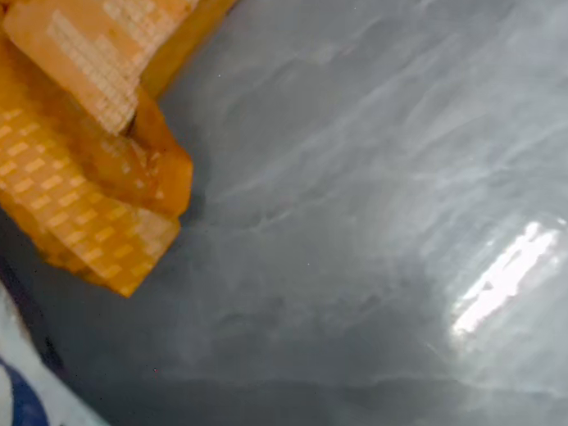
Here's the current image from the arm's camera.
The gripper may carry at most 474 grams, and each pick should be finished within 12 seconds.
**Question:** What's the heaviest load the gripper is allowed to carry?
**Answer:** The gripper may carry at most 474 grams.

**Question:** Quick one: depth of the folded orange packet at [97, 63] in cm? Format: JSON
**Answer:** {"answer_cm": 9.4}

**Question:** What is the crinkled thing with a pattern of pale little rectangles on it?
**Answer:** An orange packet or wrapper

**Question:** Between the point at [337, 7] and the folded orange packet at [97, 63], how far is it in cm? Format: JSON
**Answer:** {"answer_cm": 4.7}

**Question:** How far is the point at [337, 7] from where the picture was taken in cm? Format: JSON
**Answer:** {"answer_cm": 11.1}

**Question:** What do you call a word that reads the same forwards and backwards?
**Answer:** A word that reads the same in both directions is called a palindrome.

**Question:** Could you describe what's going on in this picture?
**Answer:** A crumpled orange packet with a pale brick-like pattern lies at the upper left on a shiny grey surface with marble-like streaks. A bright reflection shines on the right, and part of a white and dark blue object pokes in at the lower left. Most of the surface is empty.

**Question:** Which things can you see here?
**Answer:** I can see an orange patterned packet, a glossy grey marbled surface and part of a white and dark blue object.

